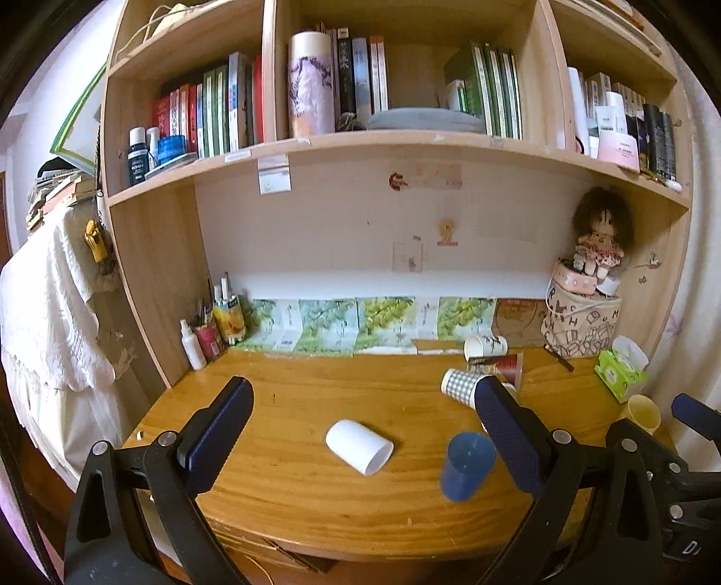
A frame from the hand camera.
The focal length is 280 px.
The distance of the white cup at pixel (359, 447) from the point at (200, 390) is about forty-one centimetres.
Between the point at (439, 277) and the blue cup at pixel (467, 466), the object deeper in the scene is the point at (439, 277).
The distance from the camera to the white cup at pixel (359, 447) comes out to thirty-six centimetres.
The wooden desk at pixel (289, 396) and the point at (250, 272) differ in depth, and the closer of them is the wooden desk at pixel (289, 396).
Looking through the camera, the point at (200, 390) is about fifty-four centimetres away.
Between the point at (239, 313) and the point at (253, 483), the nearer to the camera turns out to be the point at (253, 483).
